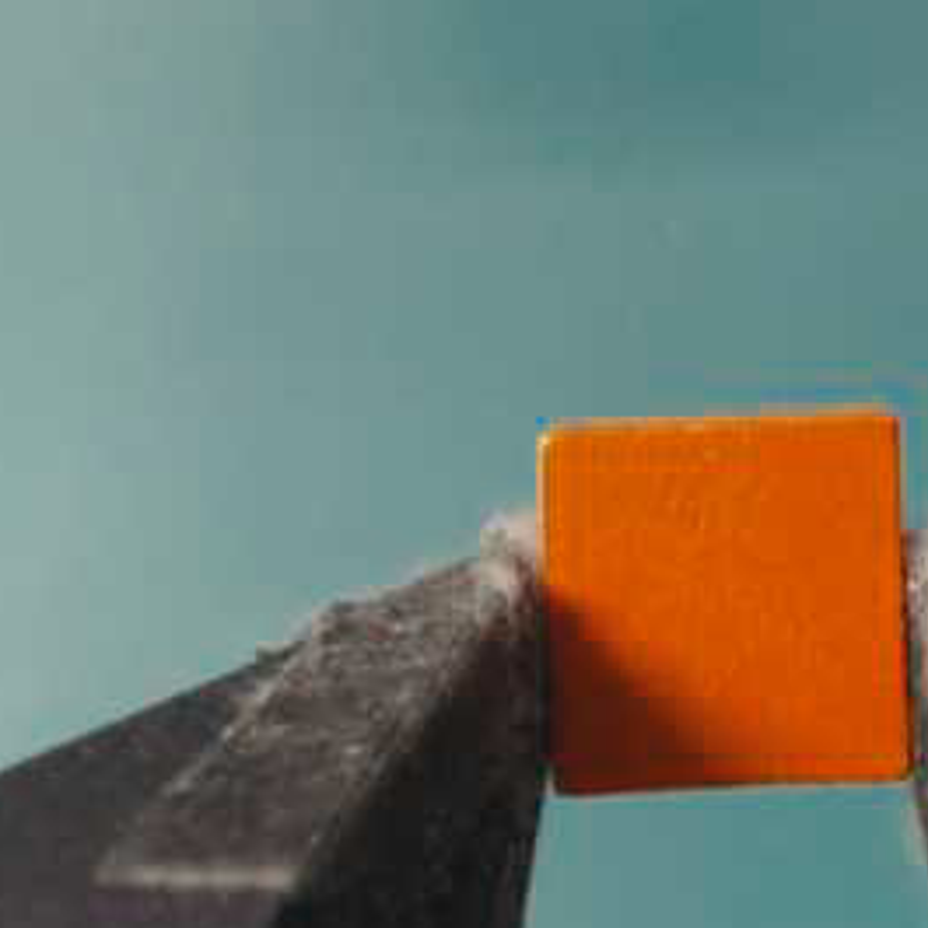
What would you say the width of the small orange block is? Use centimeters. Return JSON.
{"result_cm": 2.4}
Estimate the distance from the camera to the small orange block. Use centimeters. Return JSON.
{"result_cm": 15.3}
